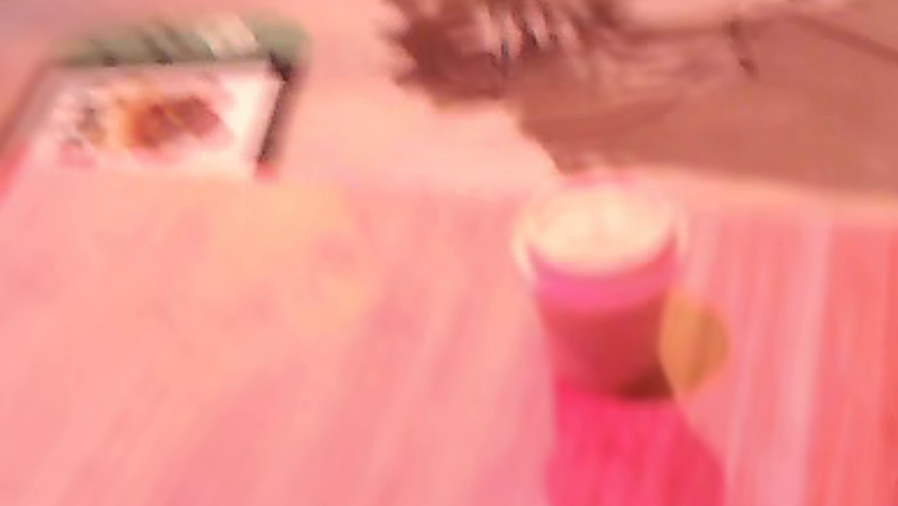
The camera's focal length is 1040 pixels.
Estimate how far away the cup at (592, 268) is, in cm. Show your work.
Physical size ≈ 4.5 cm
Endpoints: (570, 382), (610, 184)
Size in the image = sqrt((610 - 570)^2 + (382 - 184)^2) = 202 px
Distance = focal length * physical size / size in the image = 1040 * 4.5 / 202 = 23.2 cm
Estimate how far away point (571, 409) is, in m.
0.238
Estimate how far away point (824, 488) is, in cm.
21.6
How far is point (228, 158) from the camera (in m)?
1.552
